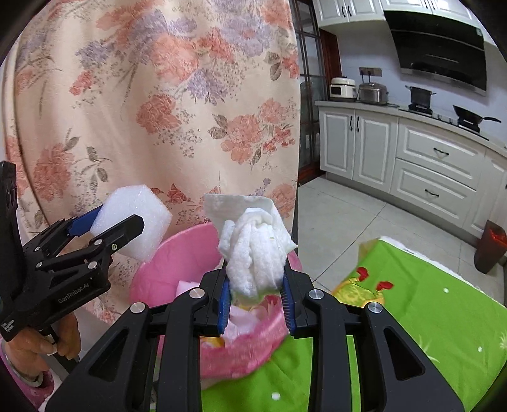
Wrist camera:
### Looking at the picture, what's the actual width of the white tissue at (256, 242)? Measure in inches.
Approx. 1.7 inches

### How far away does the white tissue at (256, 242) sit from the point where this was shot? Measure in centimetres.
Approx. 9.9 centimetres

